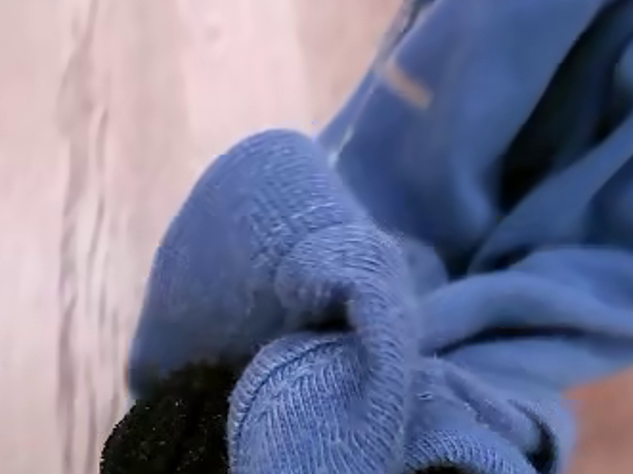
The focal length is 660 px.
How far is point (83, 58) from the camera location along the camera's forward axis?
376 mm

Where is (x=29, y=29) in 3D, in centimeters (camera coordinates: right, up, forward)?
(-16.6, 12.0, 37.8)

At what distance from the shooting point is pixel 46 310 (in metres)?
0.33

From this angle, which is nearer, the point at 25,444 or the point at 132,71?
the point at 25,444

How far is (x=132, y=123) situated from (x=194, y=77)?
0.04 metres

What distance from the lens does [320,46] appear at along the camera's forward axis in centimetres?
39.9

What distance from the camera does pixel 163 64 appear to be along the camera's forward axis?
15.02 inches

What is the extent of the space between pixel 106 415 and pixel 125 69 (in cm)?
18.9

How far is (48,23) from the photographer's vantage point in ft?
1.25

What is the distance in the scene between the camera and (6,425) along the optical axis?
309 mm

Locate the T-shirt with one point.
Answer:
(561, 109)

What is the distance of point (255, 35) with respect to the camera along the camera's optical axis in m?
0.40

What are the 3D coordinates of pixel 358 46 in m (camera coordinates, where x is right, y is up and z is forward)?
(0.026, 0.117, 0.402)

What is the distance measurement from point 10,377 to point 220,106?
17.5 centimetres

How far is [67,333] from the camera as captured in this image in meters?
0.33

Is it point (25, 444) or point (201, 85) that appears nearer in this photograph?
point (25, 444)

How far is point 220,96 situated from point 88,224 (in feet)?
0.34
